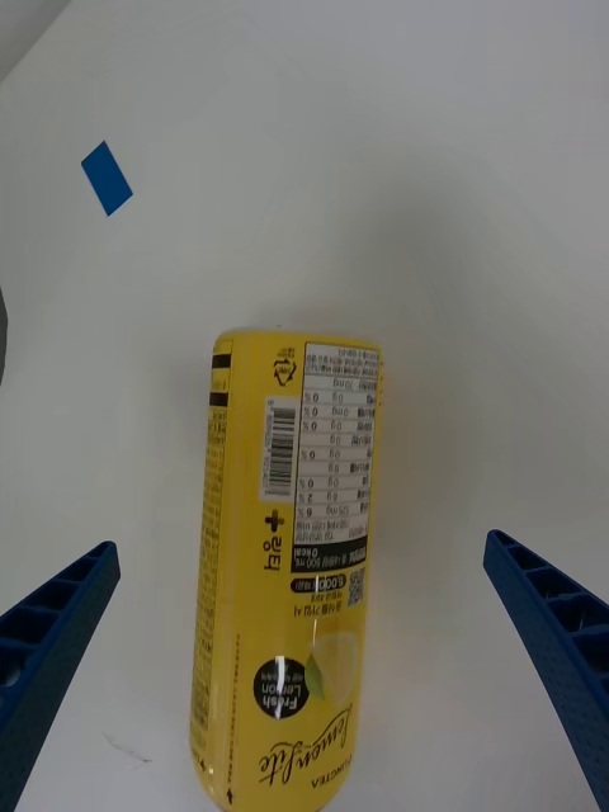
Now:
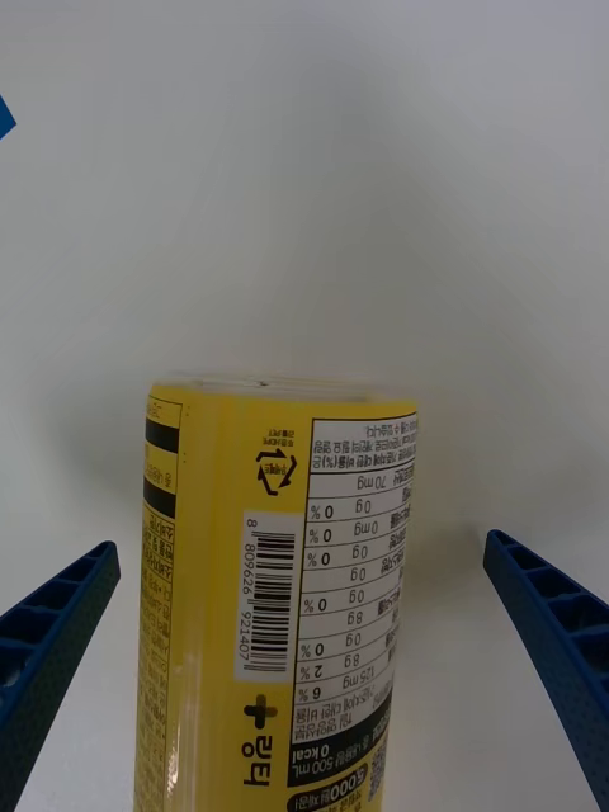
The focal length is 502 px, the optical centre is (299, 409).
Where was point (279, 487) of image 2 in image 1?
[286, 381]
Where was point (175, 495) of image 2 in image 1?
[228, 392]
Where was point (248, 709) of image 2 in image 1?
[267, 519]
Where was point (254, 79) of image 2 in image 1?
[286, 157]
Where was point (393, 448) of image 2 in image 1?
[358, 366]
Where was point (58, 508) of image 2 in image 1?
[148, 451]
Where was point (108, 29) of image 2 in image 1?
[194, 133]
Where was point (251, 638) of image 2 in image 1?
[269, 473]
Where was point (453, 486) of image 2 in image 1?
[421, 421]
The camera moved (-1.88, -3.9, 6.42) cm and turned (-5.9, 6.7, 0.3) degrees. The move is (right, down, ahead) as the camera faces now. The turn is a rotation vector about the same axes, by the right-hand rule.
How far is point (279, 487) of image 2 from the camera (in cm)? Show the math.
Same point in image 1: (286, 381)
Lens distortion: small
Corrected for the turn = (286, 381) rotated by (5.9, -6.7, -0.3) degrees = (226, 328)
Shift in y = 328 − 487 = -159 px
Pixels from centre = 328 − 409 = -81 px
Depth = (focal length × move down − pixels from centre × move ahead) ÷ shift = (502 × (-3.9) − (-81) × 6.42) ÷ (-159) = (-1957.8 − (-520.02)) ÷ (-159) = -1437.78 ÷ (-159) = 9.0 cm
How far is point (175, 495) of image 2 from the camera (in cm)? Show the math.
Same point in image 1: (228, 392)
Lens distortion: small
Corrected for the turn = (228, 392) rotated by (5.9, -6.7, -0.3) degrees = (166, 339)
Shift in y = 339 − 495 = -156 px
Pixels from centre = 339 − 409 = -70 px
Depth = (focal length × move down − pixels from centre × move ahead) ÷ shift = (502 × (-3.9) − (-70) × 6.42) ÷ (-156) = (-1957.8 − (-449.4)) ÷ (-156) = -1508.4 ÷ (-156) = 9.7 cm
